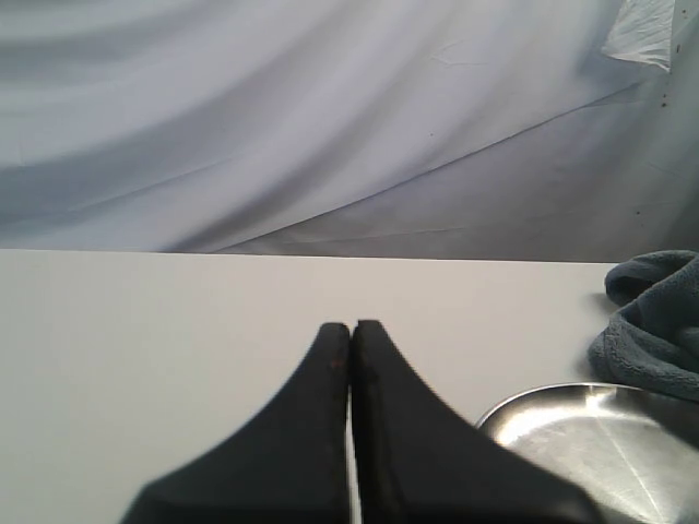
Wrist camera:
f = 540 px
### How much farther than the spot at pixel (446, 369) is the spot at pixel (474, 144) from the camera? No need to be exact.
706 mm

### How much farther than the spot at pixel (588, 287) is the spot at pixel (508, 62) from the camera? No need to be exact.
500 mm

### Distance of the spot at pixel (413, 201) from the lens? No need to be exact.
1205 mm

